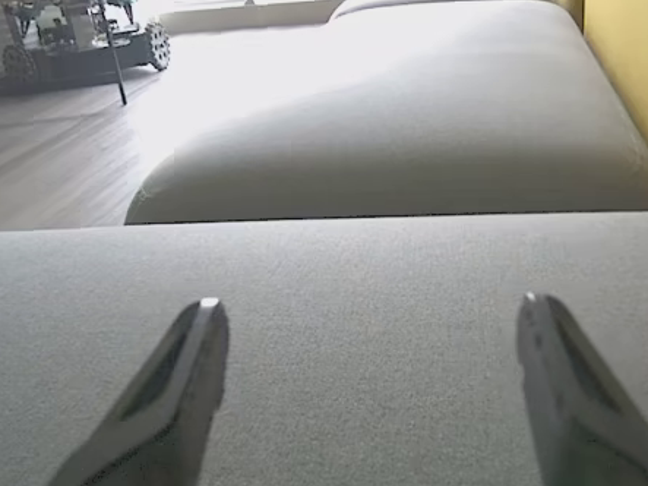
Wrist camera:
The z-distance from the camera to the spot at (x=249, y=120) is 83.8 centimeters.
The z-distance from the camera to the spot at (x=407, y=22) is 122.6 centimeters.
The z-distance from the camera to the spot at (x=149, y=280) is 45.4 centimeters.
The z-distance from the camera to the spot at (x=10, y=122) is 251.8 centimeters.
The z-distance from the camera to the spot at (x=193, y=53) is 313.2 centimeters.
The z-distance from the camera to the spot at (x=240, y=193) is 72.5 centimeters.
